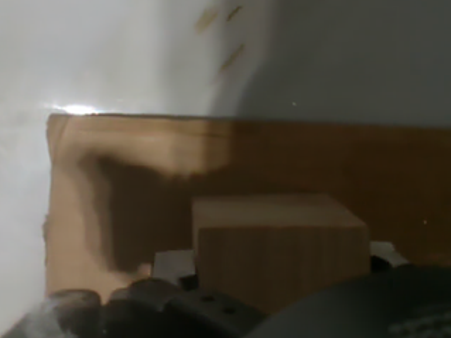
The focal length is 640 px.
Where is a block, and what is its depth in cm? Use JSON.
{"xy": [280, 243], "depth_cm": 15.6}
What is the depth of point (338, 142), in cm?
23.1
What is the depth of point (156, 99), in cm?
23.4
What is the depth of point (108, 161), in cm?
23.3
